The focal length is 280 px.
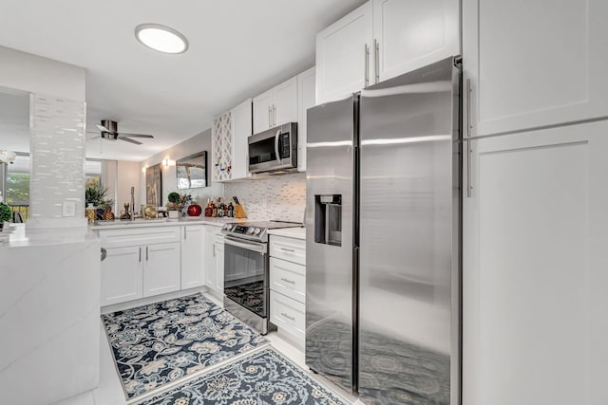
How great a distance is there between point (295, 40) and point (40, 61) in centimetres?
217

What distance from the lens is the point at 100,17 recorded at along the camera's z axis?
1840mm

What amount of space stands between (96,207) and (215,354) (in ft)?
7.71

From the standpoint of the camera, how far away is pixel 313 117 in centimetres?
187

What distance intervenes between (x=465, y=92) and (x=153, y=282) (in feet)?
11.2

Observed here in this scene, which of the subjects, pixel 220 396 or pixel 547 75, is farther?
pixel 220 396

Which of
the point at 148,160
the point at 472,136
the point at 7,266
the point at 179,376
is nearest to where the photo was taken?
the point at 472,136

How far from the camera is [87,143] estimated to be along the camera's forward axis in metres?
5.70

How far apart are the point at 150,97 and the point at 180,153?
258 cm

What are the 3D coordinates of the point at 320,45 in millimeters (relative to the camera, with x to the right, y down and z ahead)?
(116, -1101, 1939)

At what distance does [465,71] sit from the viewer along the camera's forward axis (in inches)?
48.3

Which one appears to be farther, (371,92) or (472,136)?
(371,92)

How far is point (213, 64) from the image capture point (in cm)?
250

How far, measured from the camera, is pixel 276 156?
2.62 meters

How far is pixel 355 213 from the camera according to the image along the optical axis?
1.60m

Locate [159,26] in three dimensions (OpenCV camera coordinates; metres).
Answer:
(-1.01, -1.23, 1.94)

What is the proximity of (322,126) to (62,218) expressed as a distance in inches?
93.8

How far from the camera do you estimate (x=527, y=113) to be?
106 centimetres

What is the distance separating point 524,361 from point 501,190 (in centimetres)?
67

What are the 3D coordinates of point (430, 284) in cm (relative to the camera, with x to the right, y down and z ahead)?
(57, 37, 125)

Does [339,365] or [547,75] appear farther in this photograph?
[339,365]

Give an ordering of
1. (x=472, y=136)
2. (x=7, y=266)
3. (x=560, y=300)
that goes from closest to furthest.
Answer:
1. (x=560, y=300)
2. (x=472, y=136)
3. (x=7, y=266)

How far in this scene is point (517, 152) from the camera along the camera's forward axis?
1.09 m
